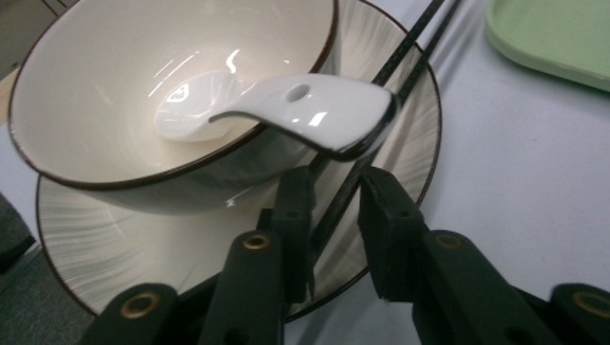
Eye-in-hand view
Measured from the camera, the farther of the surface at 148,199 and the chopsticks @ 396,58 is the chopsticks @ 396,58.
The estimated depth of the plate @ 87,237 from the camera is 0.135 m.
The surface at 222,111 sits 0.092 m from the camera.
